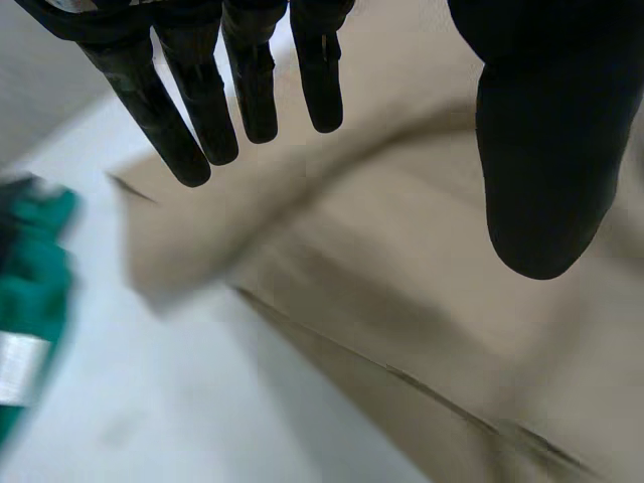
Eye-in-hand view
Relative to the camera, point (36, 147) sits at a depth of 618 millimeters.
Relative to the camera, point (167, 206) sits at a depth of 385 millimeters.
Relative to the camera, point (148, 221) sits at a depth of 382 millimeters.
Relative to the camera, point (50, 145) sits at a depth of 625 millimeters.
